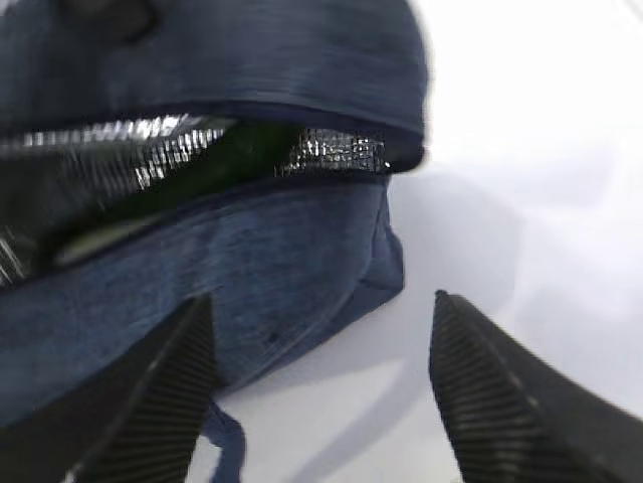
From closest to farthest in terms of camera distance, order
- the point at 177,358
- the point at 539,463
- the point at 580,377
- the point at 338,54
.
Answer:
the point at 539,463 < the point at 177,358 < the point at 338,54 < the point at 580,377

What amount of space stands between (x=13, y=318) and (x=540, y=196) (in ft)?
1.066

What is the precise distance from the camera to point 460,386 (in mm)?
100

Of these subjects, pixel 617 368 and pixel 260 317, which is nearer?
pixel 260 317

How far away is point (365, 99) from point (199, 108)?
0.183 ft

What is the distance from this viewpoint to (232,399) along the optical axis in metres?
0.290

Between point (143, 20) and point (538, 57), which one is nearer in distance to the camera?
point (143, 20)

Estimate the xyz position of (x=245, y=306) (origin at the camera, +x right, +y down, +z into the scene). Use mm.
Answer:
(-26, 27, 163)

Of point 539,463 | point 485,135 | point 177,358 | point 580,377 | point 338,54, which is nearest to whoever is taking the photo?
point 539,463

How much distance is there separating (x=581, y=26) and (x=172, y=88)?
426 mm

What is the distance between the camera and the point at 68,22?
0.600 feet

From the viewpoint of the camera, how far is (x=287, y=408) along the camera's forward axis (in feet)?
0.939

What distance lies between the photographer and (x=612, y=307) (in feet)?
0.998

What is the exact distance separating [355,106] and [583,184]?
0.275 meters

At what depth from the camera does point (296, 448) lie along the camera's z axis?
0.902 feet

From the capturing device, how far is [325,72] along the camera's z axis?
0.147 meters

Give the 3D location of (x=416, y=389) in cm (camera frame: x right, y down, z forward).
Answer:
(5.4, 9.6, 28.6)

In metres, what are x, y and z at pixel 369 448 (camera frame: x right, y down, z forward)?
(0.025, 0.123, 0.272)

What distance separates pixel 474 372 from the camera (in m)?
0.092

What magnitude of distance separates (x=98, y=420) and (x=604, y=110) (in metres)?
0.431

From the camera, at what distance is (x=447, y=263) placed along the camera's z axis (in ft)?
1.080

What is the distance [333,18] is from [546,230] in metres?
0.249

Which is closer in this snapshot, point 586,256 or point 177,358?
point 177,358
